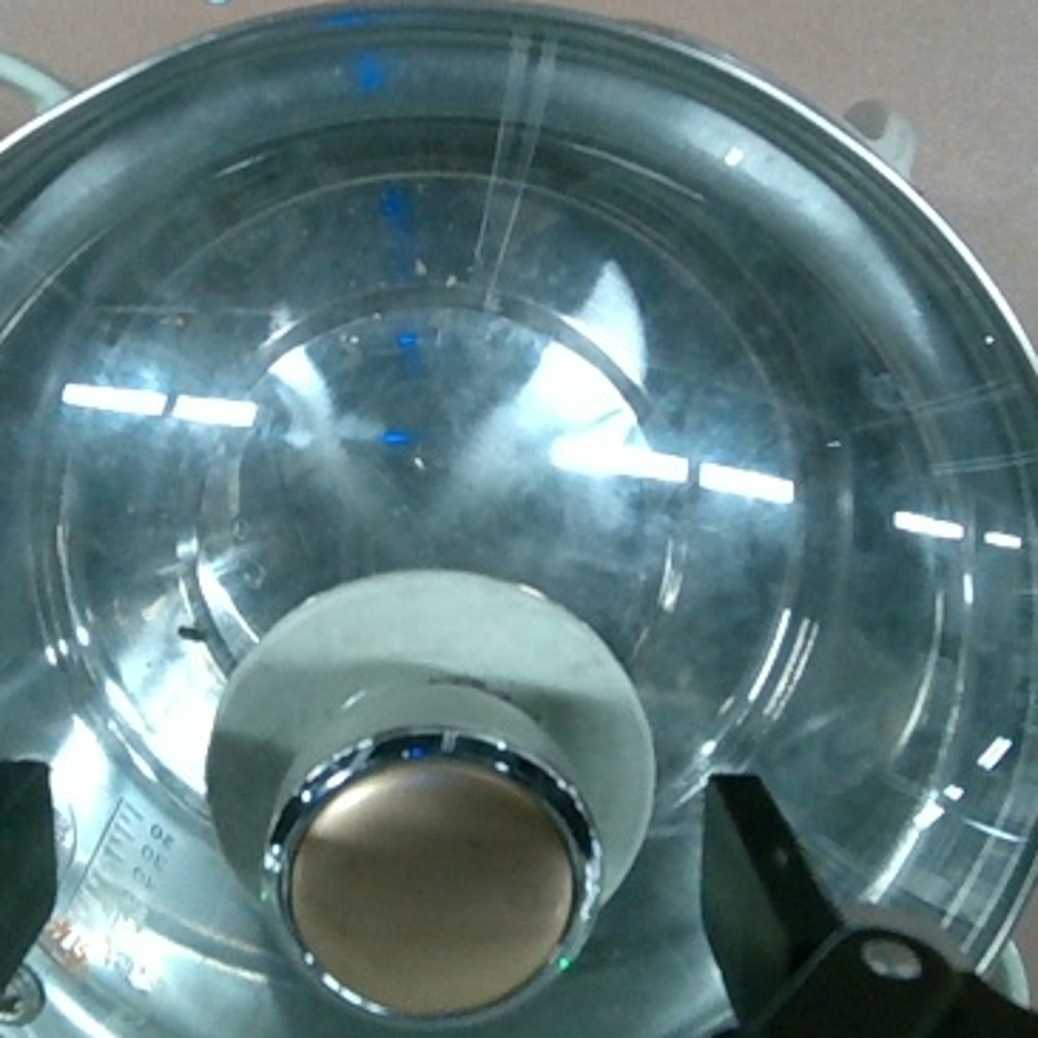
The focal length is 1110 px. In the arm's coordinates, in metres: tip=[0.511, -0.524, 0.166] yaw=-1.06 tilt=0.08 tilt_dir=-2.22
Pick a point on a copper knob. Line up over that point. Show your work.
Copper knob: at (436, 880)
Where the gripper would land: (380, 830)
Error right in the image ≈ 0.008 m
Error up in the image ≈ 0.005 m, after correcting for the viewing angle (in raw pixels, the point is below the landing spot)
Image right, in the arm's axes = (cos(yaw), sin(yaw)) = (cos(-1.06), sin(-1.06)) = (0.489, -0.872)
Image up, in the arm's axes = (-sin(yaw), cos(yaw)) = (0.872, 0.489)
Move = error right * image right + error up * image up = 0.008 * (0.489, -0.872) + 0.005 * (0.872, 0.489) = (0.008, -0.005) m
Target = tip + move = (0.511, -0.524) + (0.008, -0.005) = (0.519, -0.529) m
Distance to move = sqrt(0.008^2 + (-0.005)^2) = 0.009 m
Lined up already (within 0.02 m)? 0.009 < 0.02, so yes
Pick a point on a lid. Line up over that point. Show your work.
Lid: at (385, 288)
Where the gripper would land: (380, 830)
Error right in the image ≈ -0.001 m
Error up in the image ≈ 0.075 m
Image right, in the arm's axes = (cos(yaw), sin(yaw)) = (cos(-1.06), sin(-1.06)) = (0.489, -0.872)
Image up, in the arm's axes = (-sin(yaw), cos(yaw)) = (0.872, 0.489)
Move = error right * image right + error up * image up = -0.001 * (0.489, -0.872) + 0.075 * (0.872, 0.489) = (0.065, 0.038) m
Target = tip + move = (0.511, -0.524) + (0.065, 0.038) = (0.576, -0.486) m
Distance to move = sqrt(0.065^2 + 0.038^2) = 0.075 m
Lined up already (within 0.02 m)? 0.075 >= 0.02, so no
